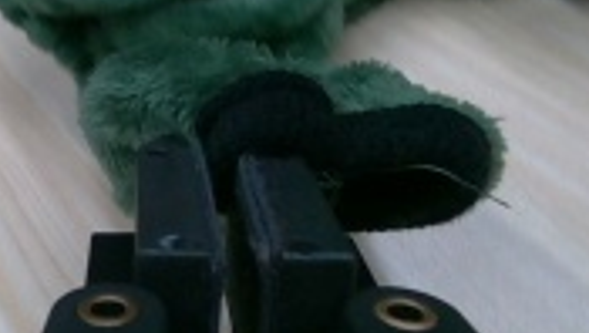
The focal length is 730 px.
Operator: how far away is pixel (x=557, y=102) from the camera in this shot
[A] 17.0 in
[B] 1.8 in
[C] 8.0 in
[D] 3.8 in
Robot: [C]
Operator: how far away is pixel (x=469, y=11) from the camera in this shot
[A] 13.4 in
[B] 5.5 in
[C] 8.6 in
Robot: [C]
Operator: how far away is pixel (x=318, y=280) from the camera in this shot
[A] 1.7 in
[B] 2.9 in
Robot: [B]
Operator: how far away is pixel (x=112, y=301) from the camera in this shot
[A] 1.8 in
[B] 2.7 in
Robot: [B]
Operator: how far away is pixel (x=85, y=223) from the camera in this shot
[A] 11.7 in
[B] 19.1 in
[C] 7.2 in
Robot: [C]
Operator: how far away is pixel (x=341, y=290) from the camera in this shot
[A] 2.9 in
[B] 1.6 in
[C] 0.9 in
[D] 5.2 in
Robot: [A]
